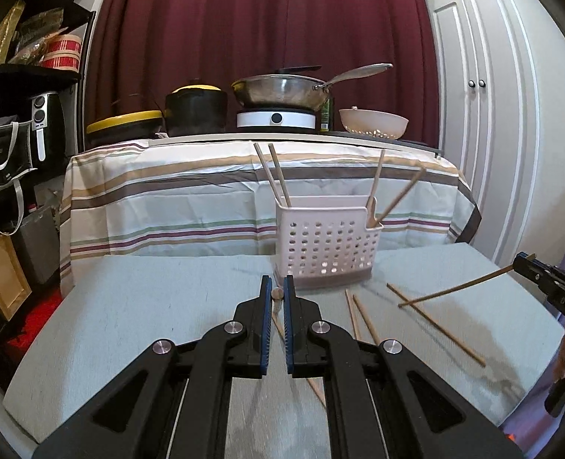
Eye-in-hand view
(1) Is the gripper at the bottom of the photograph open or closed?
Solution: It appears closed.
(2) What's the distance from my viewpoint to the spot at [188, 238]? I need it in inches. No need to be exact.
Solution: 22 inches
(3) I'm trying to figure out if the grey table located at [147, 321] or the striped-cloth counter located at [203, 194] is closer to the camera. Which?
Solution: the grey table
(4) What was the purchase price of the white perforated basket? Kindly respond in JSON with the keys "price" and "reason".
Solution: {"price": null, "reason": "The price cannot be determined from the photograph."}
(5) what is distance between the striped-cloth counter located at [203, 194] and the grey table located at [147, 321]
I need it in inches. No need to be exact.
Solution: 13 inches
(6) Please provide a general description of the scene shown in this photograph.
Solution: The photograph shows a pale table on which a white perforated basket stands, with several slender sticks in the basket and on the table. Behind it is a surface draped in striped cloth that holds cookware, in front of dark red curtains. Dark mechanical parts extend into the view from the bottom and right edges.
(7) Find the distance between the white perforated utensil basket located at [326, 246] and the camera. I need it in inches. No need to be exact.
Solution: 14 inches
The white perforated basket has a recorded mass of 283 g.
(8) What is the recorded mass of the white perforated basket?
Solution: 283 g
